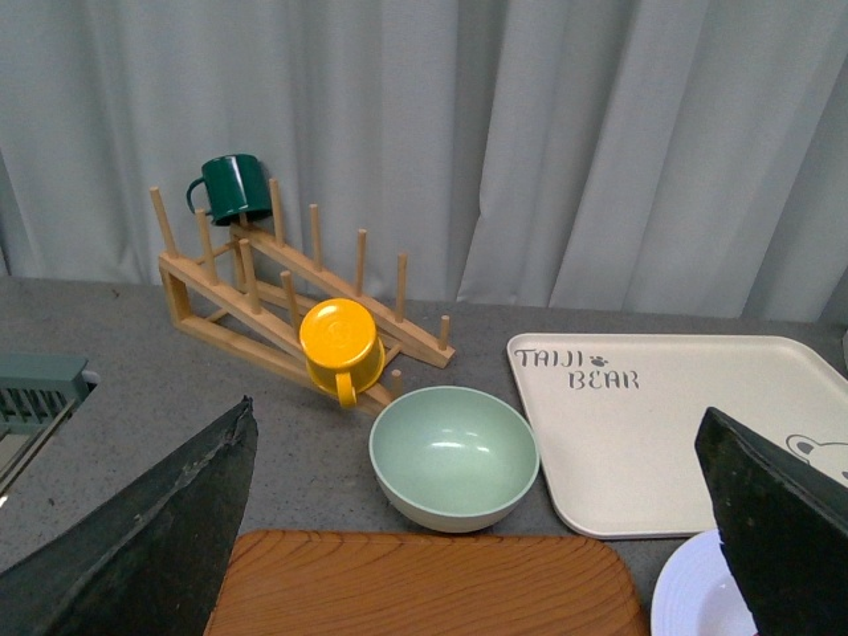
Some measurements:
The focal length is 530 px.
1. In end-effector terms, how much left/right and up/down until the tool tip points at the plate at (696,598) (inches)?
6.9 inches right, then 10.7 inches down.
2. What advance is still needed to bring the fingertips level with the plate at (696,598) (inches)?
5.4 inches.
